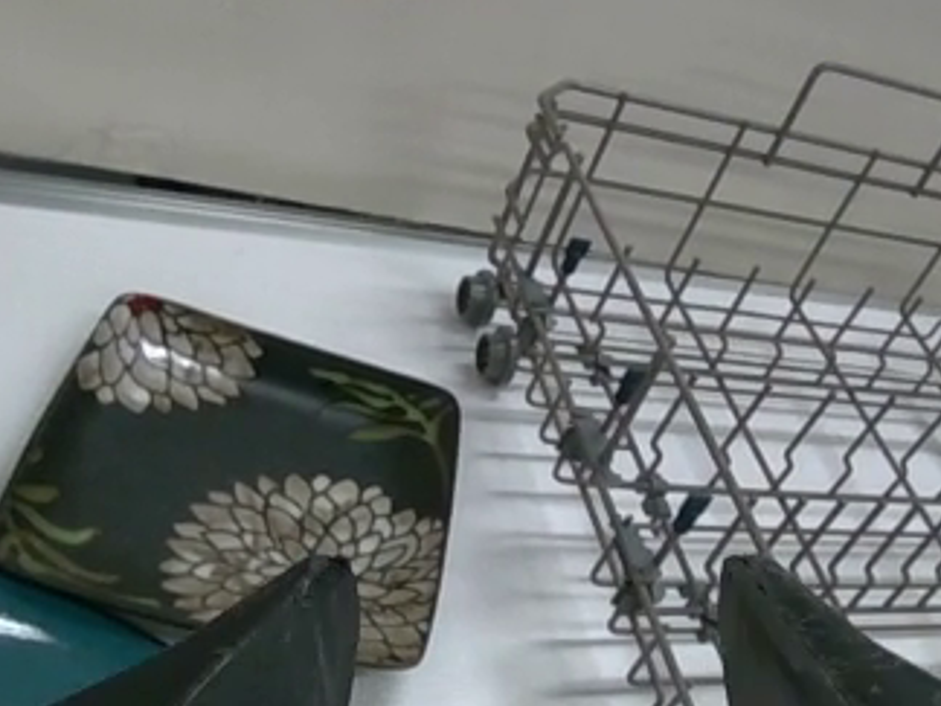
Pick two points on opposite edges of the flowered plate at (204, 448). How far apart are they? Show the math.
True size ≈ 19.2 cm
Edges: (41, 424), (443, 551)
Apparent size = sqrt((443 - 41)^2 + (551 - 424)^2) = 422 px
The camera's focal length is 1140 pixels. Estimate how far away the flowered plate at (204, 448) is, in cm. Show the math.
Distance from the camera = focal length * true size / apparent size = 1140 * 19.2 / 422 = 51.9 cm
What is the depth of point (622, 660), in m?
0.576
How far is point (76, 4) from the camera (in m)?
0.617
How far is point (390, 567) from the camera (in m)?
0.543
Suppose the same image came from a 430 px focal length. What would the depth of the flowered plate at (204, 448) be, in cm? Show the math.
Distance from the camera = focal length * true size / apparent size = 430 * 19.2 / 422 = 19.6 cm
